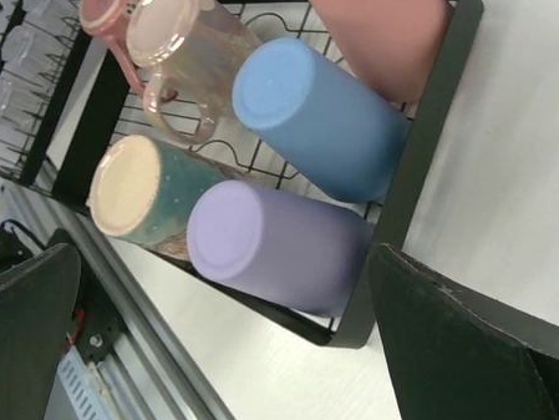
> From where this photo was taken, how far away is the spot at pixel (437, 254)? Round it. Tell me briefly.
In this image, the depth of the spot at pixel (437, 254) is roughly 37 centimetres.
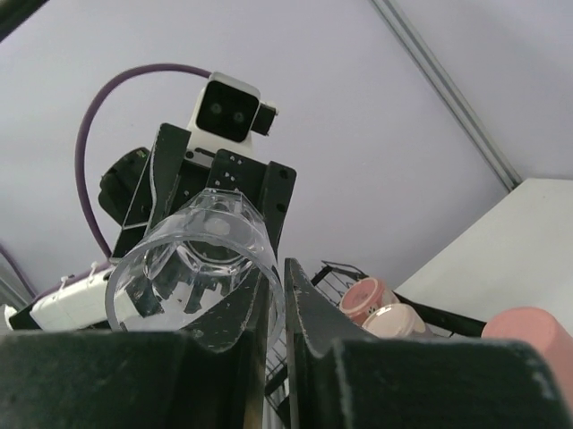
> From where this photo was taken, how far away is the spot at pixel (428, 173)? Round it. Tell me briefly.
In this image, the depth of the spot at pixel (428, 173) is roughly 81 centimetres.
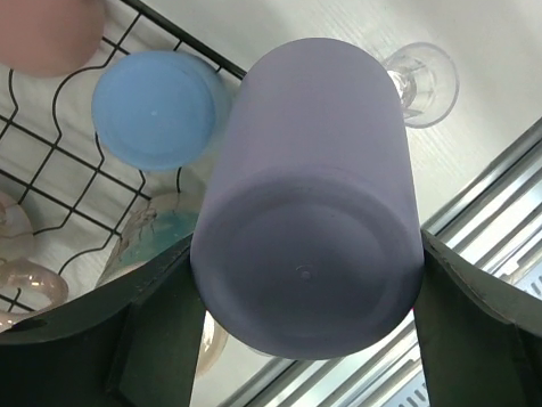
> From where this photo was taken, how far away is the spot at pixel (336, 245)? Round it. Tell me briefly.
In this image, the depth of the spot at pixel (336, 245) is roughly 11 centimetres.
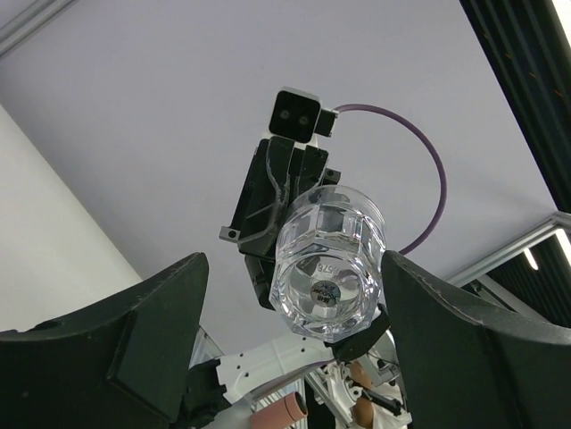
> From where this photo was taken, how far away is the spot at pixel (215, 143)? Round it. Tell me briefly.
In this image, the depth of the spot at pixel (215, 143) is roughly 80 centimetres.
